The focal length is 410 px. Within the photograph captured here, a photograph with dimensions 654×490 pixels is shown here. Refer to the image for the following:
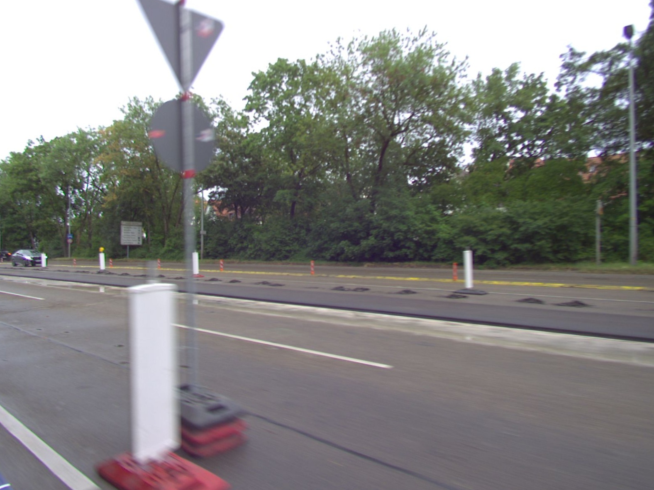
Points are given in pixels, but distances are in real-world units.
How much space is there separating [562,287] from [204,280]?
13961mm

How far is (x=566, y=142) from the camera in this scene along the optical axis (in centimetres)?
2391

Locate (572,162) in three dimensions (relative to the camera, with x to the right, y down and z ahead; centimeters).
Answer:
(1453, -478, 2574)

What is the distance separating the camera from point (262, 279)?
19.2 m

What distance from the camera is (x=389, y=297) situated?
1166cm

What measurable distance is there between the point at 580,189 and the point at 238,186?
77.5ft

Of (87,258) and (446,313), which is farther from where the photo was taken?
(87,258)

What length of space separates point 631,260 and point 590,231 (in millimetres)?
2143

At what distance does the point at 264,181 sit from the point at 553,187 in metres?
21.3

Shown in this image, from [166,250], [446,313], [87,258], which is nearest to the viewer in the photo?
[446,313]

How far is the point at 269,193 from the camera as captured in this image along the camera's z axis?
128 ft

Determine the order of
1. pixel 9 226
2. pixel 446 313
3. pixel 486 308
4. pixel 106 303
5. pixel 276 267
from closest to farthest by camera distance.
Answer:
1. pixel 446 313
2. pixel 486 308
3. pixel 106 303
4. pixel 276 267
5. pixel 9 226

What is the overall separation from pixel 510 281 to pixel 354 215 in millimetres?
12211

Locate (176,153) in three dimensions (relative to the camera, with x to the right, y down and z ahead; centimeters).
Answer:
(-121, -72, 325)

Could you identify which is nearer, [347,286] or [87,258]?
[347,286]

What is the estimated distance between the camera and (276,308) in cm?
1047

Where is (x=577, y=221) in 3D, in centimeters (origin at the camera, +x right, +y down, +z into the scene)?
(1186, -106, 2068)

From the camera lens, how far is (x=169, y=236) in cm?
4451

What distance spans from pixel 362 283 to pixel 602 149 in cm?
1731

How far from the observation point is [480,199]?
25686 millimetres

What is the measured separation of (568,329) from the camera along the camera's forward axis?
762 centimetres

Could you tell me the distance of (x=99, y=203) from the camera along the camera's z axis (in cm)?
4979

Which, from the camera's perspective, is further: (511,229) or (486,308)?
(511,229)
